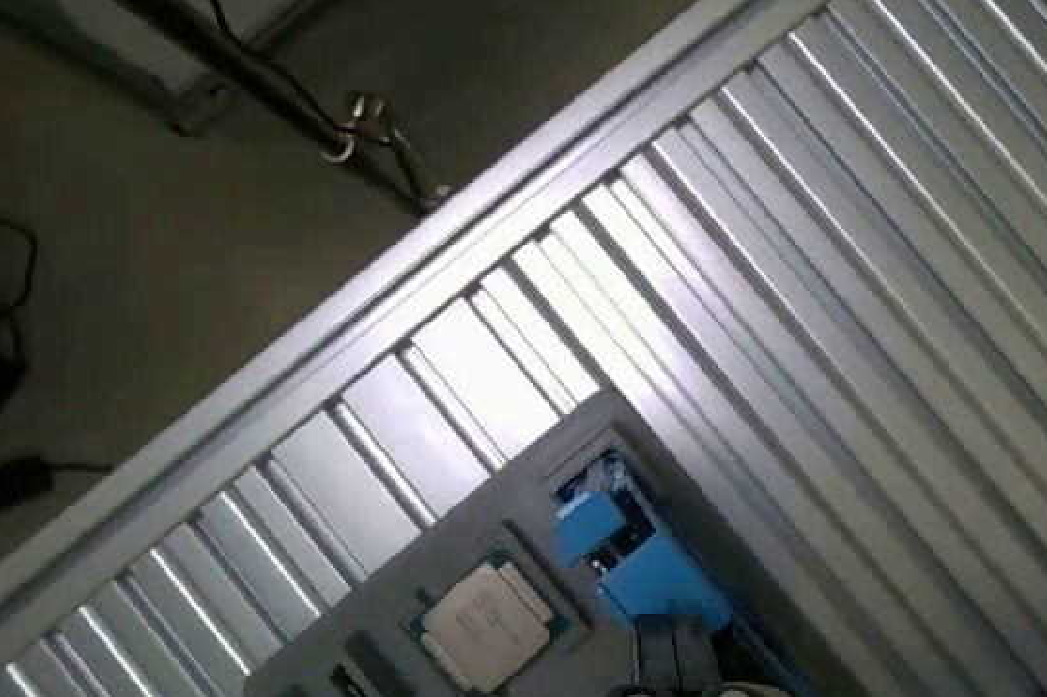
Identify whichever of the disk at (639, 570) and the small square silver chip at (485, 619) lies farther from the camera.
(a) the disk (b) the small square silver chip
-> (b)
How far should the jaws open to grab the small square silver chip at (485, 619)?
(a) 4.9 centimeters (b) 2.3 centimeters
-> (a)
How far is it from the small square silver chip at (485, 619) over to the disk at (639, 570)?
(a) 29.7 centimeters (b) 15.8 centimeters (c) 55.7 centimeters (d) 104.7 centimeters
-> (b)
